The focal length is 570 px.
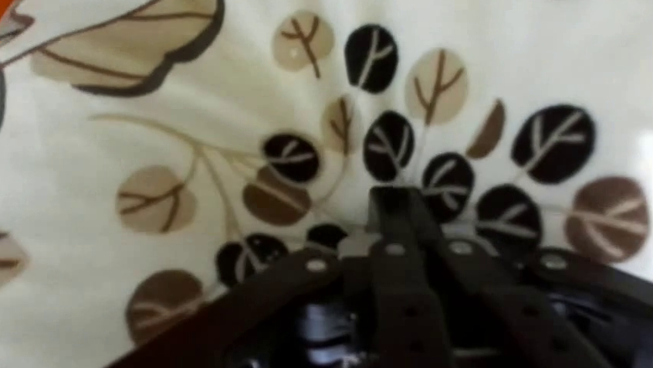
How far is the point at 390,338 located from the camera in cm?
9.3

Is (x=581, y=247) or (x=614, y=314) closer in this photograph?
(x=614, y=314)

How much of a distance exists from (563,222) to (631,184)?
16 millimetres

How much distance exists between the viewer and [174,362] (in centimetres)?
9.2

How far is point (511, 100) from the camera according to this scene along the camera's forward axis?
0.458 ft

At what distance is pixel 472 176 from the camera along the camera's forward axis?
14.3cm

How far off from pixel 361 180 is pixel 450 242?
3.3 centimetres

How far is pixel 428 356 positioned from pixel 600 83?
0.266ft

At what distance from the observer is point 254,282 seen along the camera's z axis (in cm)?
11.4

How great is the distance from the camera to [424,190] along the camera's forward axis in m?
0.15

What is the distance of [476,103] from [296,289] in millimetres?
67

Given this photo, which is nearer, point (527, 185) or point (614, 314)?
point (614, 314)

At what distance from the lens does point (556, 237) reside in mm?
136

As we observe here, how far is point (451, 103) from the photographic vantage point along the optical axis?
5.70 inches

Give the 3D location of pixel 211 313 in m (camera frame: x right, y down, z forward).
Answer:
(-0.021, 0.024, 0.104)

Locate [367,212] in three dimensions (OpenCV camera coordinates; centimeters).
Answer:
(1.1, 0.8, 15.5)

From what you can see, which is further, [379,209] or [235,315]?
[379,209]
